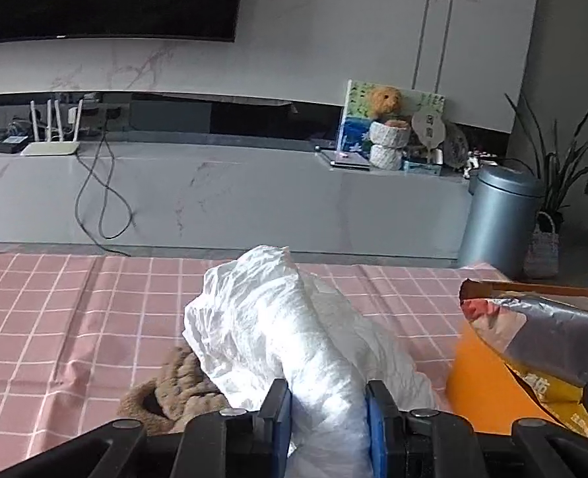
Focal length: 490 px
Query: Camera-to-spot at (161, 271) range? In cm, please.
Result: Estimated at 59.5 cm.
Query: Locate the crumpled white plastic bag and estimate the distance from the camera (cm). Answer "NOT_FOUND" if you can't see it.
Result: (292, 337), 14.0 cm
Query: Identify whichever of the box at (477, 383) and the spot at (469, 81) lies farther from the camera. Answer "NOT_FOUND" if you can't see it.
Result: It would be the spot at (469, 81).
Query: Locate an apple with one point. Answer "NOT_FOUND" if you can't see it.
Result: NOT_FOUND
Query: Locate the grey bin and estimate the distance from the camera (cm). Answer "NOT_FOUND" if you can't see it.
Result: (500, 218), 155.5 cm
